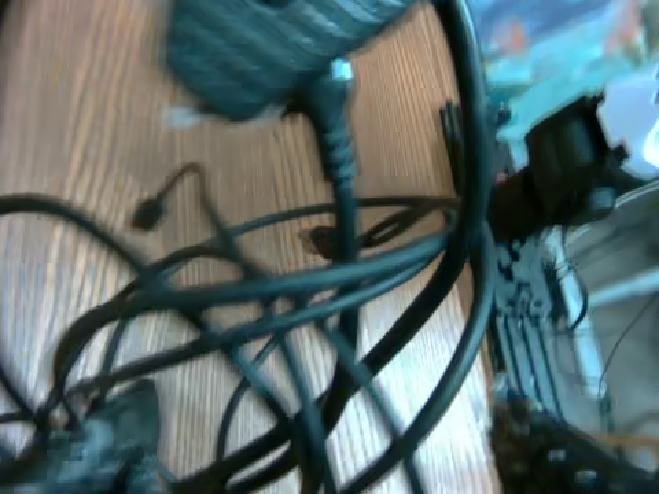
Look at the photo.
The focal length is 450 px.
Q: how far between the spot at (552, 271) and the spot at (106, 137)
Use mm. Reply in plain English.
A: The actual distance between the spot at (552, 271) and the spot at (106, 137) is close to 434 mm.
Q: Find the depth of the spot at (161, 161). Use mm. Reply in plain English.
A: The distance between the lens and the spot at (161, 161) is 368 mm.
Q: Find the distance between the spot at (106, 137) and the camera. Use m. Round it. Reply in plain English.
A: The camera is separated from the spot at (106, 137) by 0.36 m.
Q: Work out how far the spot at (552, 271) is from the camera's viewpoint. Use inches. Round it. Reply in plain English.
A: The camera sees the spot at (552, 271) at a depth of 18 in.
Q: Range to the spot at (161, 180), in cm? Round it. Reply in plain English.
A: The range from the camera to the spot at (161, 180) is 36 cm.
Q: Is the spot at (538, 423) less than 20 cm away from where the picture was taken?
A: Yes.
